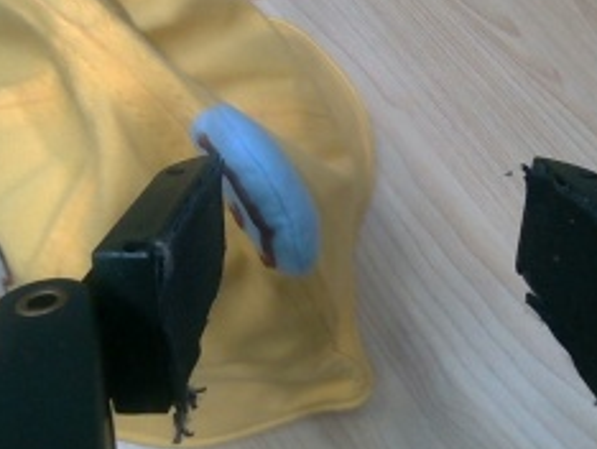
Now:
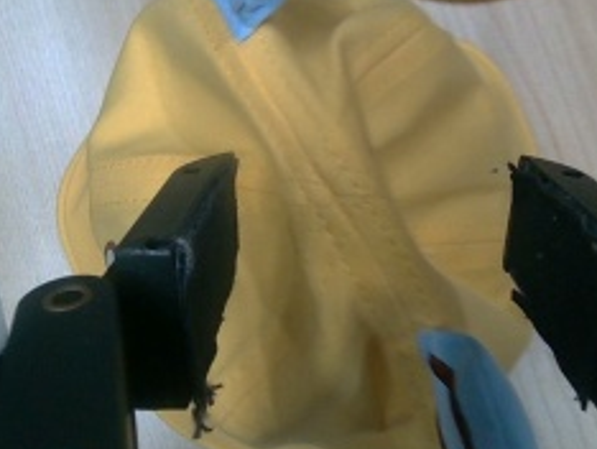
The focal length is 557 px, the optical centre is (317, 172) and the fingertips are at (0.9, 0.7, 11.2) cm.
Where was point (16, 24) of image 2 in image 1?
out of view
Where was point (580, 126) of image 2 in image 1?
[390, 64]
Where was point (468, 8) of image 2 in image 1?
out of view
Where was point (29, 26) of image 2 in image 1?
out of view
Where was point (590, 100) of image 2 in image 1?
[392, 43]
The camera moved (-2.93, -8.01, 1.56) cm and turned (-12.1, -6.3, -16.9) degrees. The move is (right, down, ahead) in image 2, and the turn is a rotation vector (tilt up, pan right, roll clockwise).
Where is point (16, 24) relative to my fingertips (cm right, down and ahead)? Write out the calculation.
Same point in image 1: out of view, so can't triangulate
Estimated depth ≈ 24.3 cm
Right of the camera ≈ -13.3 cm
Down from the camera ≈ -6.6 cm
Offset = (right, down, depth) − fingertips = (-13.3, -6.6, 24.3) − (0.9, 0.7, 11.2) = (-14.2, -7.3, 13.1) cm
Between the fingers? no
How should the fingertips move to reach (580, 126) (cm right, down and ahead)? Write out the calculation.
Same point in image 1: (390, 64)
Lens distortion: small
Corrected for the turn = (390, 64) rotated by (12.1, 6.3, 16.9) degrees = (509, -29)
Parallax in y = -29 − 126 = -155 px
Pixels from centre = -29 − 172 = -201 px
Depth = (focal length × move down − pixels from centre × move ahead) ÷ parallax = (557 × (-8.01) − (-201) × 1.56) ÷ (-155) = (-4461.57 − (-313.56)) ÷ (-155) = -4148.01 ÷ (-155) = 26.8 cm
Right of the camera = (x − centre x) × depth ÷ focal length = (580 − 317) × 26.8 ÷ 557 = 12.7 cm
Down from the camera = (y − centre y) × depth ÷ focal length = (126 − 172) × 26.8 ÷ 557 = -2.2 cm
Offset = (right, down, depth) − fingertips = (12.7, -2.2, 26.8) − (0.9, 0.7, 11.2) = (11.8, -2.9, 15.6) cm
Between the fingers? no
